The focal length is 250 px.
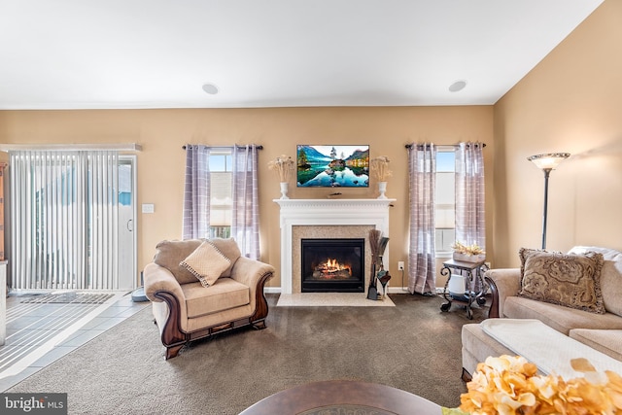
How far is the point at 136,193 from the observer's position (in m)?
3.85

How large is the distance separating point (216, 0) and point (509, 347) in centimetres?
342

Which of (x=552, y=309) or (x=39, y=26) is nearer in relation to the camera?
(x=552, y=309)

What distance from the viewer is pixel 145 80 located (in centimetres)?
324

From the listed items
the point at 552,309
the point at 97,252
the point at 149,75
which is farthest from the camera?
the point at 97,252

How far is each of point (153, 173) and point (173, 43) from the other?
1.93 meters

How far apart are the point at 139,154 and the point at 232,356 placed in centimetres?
332

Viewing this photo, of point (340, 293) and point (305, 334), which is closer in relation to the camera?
point (305, 334)

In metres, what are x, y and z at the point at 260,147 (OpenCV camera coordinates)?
(-0.74, -0.89, 3.76)

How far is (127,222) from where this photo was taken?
12.6ft

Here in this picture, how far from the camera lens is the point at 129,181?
3846mm

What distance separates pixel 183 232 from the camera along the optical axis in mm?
3668

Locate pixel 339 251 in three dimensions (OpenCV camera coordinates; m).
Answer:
(0.43, 0.65, 3.79)

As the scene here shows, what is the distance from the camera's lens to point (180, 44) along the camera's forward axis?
8.99 ft

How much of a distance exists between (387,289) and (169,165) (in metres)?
3.79

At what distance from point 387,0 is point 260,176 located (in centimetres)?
254

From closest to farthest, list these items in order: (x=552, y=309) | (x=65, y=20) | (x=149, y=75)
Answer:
(x=552, y=309), (x=65, y=20), (x=149, y=75)

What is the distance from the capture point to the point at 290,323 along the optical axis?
2795 millimetres

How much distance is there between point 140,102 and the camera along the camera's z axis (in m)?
3.70

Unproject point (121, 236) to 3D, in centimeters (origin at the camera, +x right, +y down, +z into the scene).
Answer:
(-284, 44, 381)

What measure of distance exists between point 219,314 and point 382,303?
2.05m

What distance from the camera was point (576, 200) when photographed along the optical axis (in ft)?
8.39
